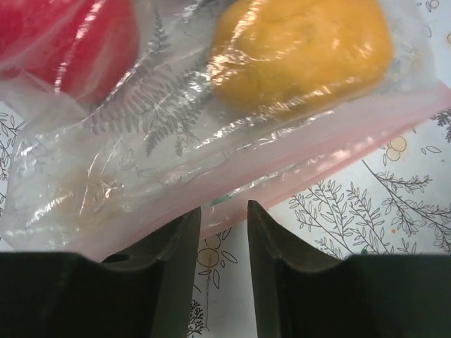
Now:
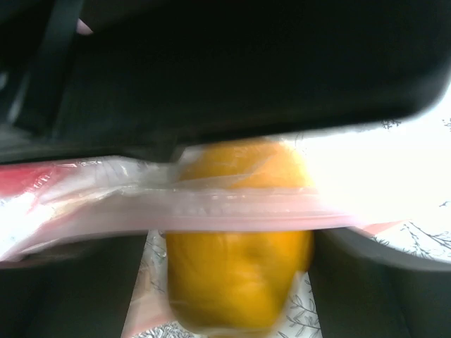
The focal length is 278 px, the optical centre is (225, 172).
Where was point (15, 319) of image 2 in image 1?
on the gripper
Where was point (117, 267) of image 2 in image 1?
on the gripper
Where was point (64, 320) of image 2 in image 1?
on the gripper
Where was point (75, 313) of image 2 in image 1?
on the gripper
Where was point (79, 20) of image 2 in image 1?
out of view
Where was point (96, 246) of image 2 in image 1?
on the gripper
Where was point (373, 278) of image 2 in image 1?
on the gripper
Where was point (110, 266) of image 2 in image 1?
on the gripper
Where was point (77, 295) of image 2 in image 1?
on the gripper
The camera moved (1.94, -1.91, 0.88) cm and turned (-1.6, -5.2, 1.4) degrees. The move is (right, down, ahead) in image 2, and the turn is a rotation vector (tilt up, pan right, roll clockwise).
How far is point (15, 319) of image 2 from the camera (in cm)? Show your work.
Match in image 1: it moves with the camera, so can't triangulate
Depth by eye ≈ 5.1 cm
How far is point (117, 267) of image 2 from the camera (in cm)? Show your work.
Match in image 1: it moves with the camera, so can't triangulate
Depth by eye ≈ 8.9 cm
